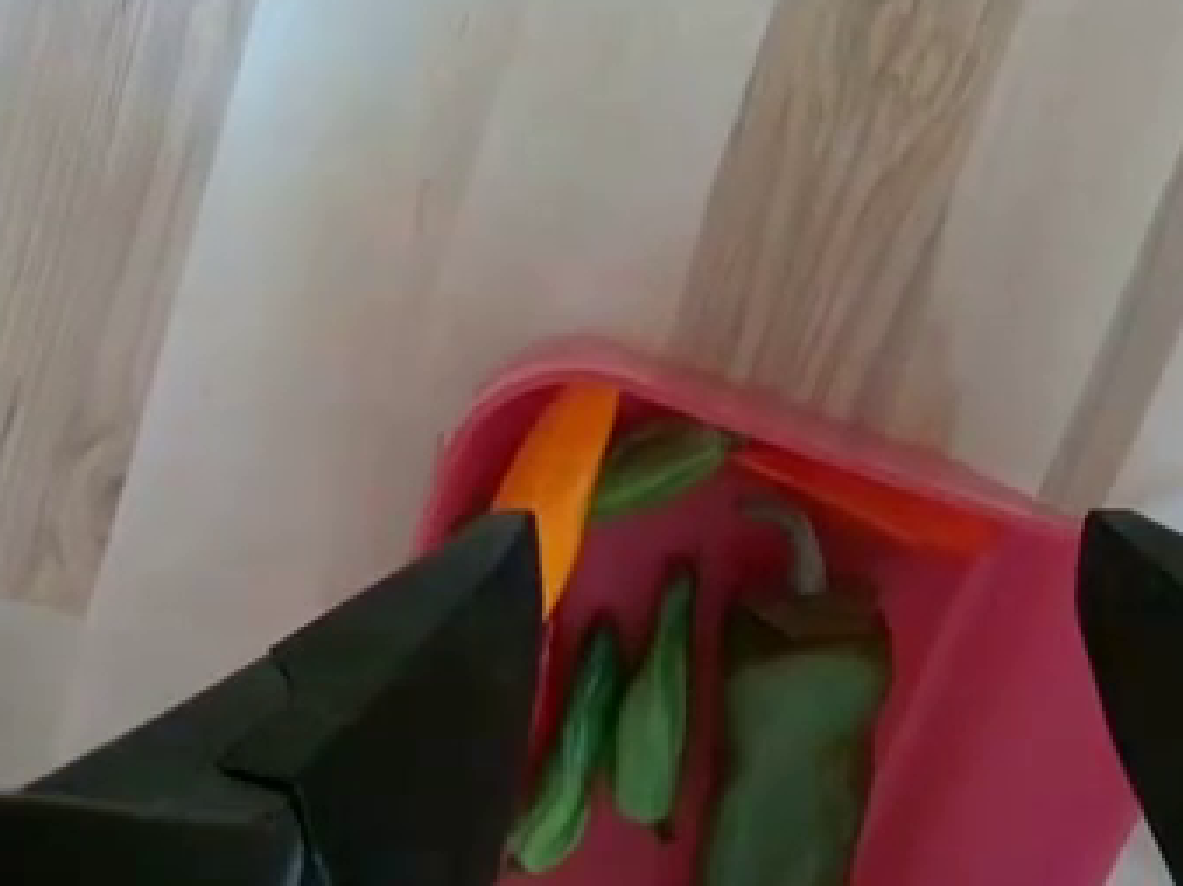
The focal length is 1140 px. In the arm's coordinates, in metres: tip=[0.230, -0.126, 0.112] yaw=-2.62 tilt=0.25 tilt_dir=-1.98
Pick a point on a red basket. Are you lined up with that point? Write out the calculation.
Red basket: at (999, 747)
Spot straight below the gripper: (702, 431)
Gap right in the image ~ 0.062 m
Gap up in the image ~ -0.074 m
Image right, in the arm's axes = (cos(yaw), sin(yaw)) = (cos(-2.62), sin(-2.62)) = (-0.867, -0.498)
Image up, in the arm's axes = (-sin(yaw), cos(yaw)) = (0.498, -0.867)
Move = gap right * image right + gap up * image up = 0.062 * (-0.867, -0.498) + (-0.074) * (0.498, -0.867) = (-0.091, 0.033) m
Target = tip + move = (0.230, -0.126) + (-0.091, 0.033) = (0.139, -0.093) m
Length of the move = sqrt((-0.091)**2 + 0.033**2) = 0.097 m
Lined up (within 0.02 m)? 0.097 >= 0.02, so no
